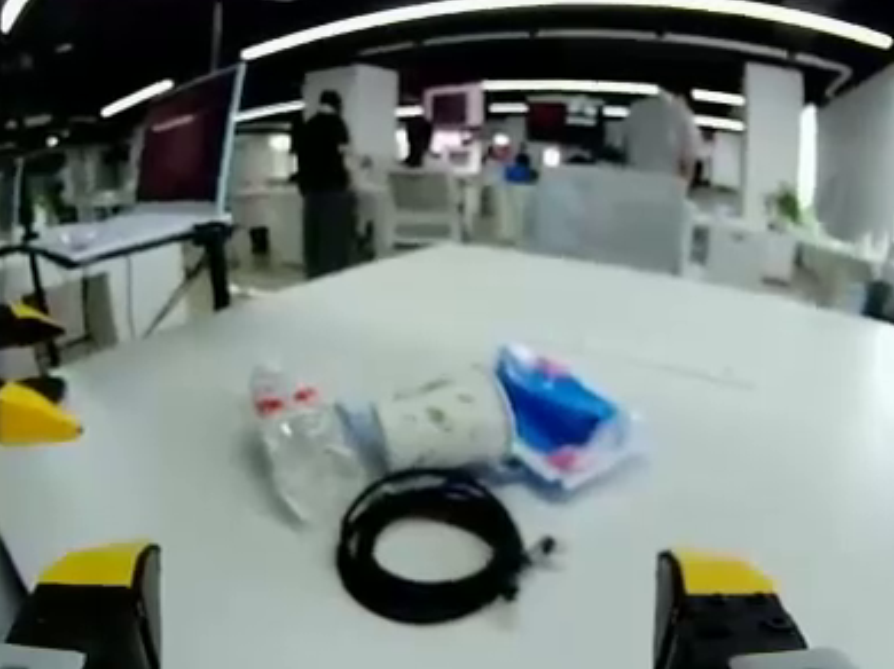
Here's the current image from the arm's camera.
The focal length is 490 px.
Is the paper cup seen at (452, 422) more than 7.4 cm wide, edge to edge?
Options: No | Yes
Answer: No
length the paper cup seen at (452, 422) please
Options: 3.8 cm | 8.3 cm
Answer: 8.3 cm
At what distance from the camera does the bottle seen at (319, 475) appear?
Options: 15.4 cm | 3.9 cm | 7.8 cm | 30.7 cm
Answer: 30.7 cm
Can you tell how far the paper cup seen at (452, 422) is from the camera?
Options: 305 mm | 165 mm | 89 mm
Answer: 305 mm
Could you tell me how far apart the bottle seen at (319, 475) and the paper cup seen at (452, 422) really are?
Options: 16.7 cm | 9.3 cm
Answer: 9.3 cm
